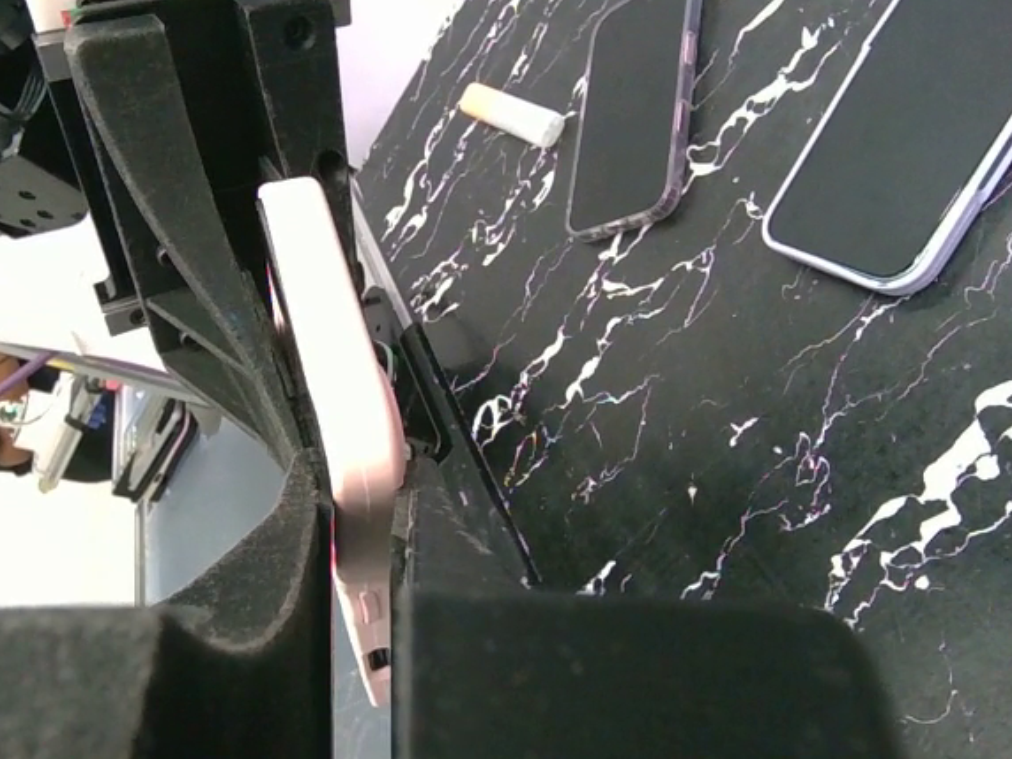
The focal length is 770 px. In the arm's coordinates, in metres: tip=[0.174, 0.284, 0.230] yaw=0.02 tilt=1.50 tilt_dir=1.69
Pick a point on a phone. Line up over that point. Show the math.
Phone: pixel (995, 18)
Spot straight below the gripper: (906, 627)
Offset right in the picture: about 0.108 m
Offset up in the picture: about 0.190 m
Picture right, in the arm's axes = (cos(yaw), sin(yaw)) = (cos(0.02), sin(0.02)) = (1.000, 0.020)
Picture up, in the arm's axes = (-sin(yaw), cos(yaw)) = (-0.020, 1.000)
Move = offset right * picture right + offset up * picture up = 0.108 * (1.000, 0.020) + 0.190 * (-0.020, 1.000) = (0.104, 0.192) m
Goal = tip + move = (0.174, 0.284) + (0.104, 0.192) = (0.278, 0.476) m
Length of the move = sqrt(0.104^2 + 0.192^2) = 0.218 m
Lined up before the move (within 0.02 m)? 0.218 >= 0.02, so no
